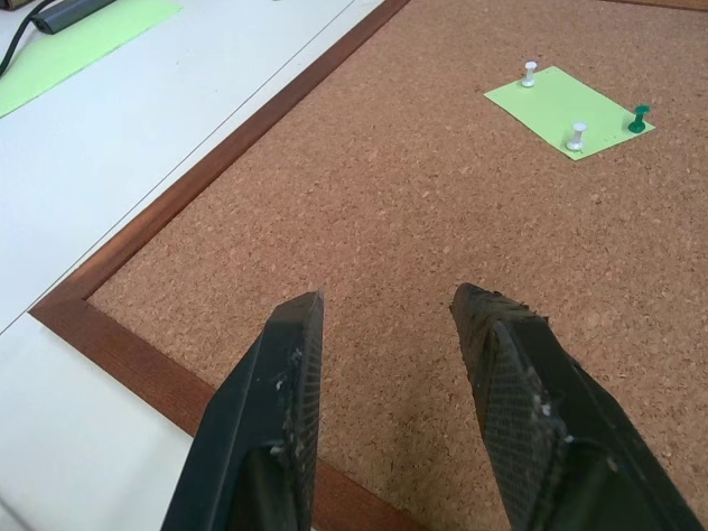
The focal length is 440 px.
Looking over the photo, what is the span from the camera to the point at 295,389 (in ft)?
0.225

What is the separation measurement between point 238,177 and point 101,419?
13.4cm

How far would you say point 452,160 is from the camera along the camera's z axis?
227mm

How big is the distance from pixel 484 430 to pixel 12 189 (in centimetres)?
32.0

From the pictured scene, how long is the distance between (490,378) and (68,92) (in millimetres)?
404

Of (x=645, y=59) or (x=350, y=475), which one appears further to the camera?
(x=645, y=59)

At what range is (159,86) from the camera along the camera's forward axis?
0.338m

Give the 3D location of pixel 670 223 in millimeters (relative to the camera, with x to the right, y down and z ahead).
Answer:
(135, -18, 186)

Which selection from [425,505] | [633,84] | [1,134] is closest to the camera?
[425,505]

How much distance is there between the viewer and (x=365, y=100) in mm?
270

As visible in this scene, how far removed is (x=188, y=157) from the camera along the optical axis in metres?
0.277

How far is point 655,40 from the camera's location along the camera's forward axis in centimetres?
27.0

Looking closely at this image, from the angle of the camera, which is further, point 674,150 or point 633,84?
point 633,84

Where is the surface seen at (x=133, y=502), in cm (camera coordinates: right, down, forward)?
(-7.7, 8.3, 15.2)

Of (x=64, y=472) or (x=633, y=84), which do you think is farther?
(x=633, y=84)

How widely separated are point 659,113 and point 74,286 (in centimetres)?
30.7

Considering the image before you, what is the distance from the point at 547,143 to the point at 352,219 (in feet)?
0.359

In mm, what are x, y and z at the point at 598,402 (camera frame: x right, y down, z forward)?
(37, 21, 67)

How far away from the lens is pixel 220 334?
0.181 m

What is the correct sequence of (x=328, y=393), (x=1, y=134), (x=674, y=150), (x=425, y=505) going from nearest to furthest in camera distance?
1. (x=425, y=505)
2. (x=328, y=393)
3. (x=674, y=150)
4. (x=1, y=134)

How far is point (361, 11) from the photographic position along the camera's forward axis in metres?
0.373

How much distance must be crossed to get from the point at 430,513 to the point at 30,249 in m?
0.247

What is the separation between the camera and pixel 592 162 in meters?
0.214
